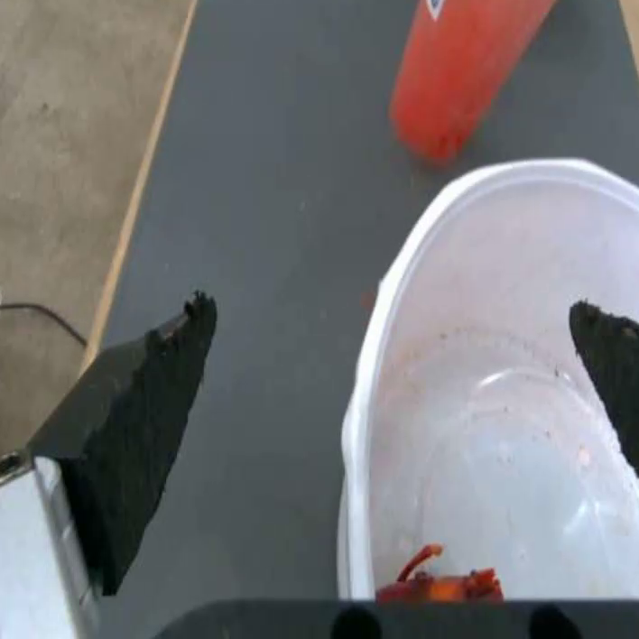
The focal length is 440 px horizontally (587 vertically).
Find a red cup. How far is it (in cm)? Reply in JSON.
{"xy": [469, 61], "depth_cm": 24.2}
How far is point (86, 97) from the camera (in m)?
1.068
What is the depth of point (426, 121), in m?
0.277
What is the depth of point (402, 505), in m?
0.218
